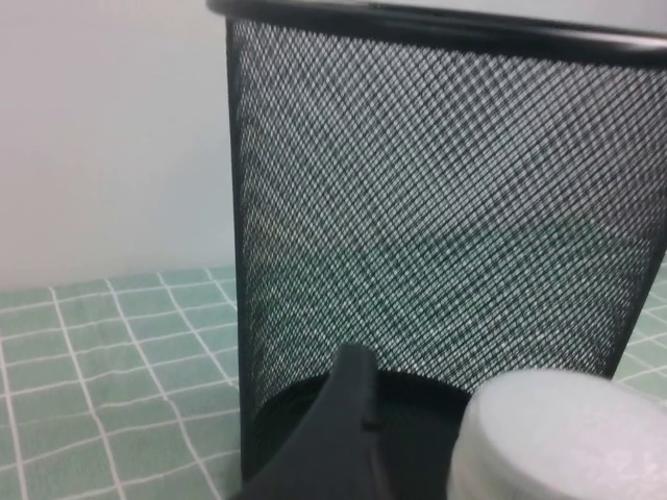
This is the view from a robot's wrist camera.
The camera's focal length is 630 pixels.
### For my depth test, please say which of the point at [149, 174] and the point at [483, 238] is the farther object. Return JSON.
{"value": "point at [149, 174]"}

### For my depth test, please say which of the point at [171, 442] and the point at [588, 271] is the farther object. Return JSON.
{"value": "point at [171, 442]"}

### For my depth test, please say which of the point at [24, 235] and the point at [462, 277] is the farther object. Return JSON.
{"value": "point at [24, 235]"}

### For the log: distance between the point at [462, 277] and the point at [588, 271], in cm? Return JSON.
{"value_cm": 4.9}

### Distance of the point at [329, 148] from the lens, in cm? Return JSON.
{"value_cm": 23.7}

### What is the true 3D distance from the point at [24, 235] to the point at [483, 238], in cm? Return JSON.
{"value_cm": 41.8}

